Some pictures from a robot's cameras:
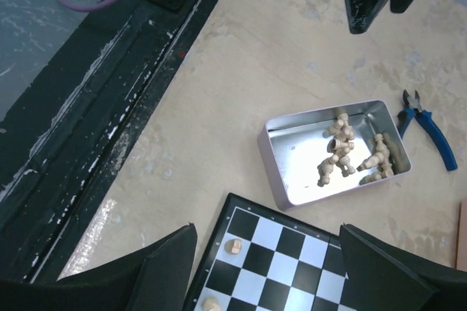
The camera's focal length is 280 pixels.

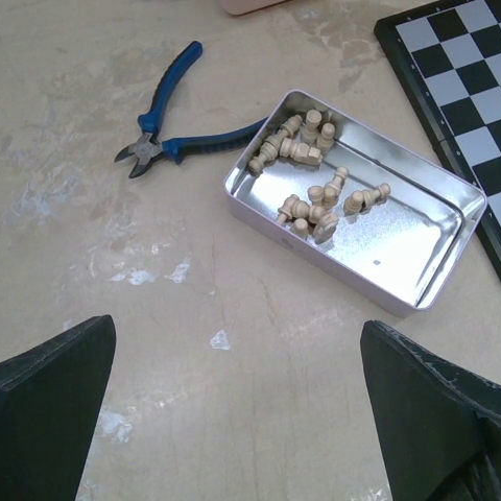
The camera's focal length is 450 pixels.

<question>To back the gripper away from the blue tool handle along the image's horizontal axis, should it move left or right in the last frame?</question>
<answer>right</answer>
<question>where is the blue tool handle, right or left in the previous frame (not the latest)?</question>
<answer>right</answer>
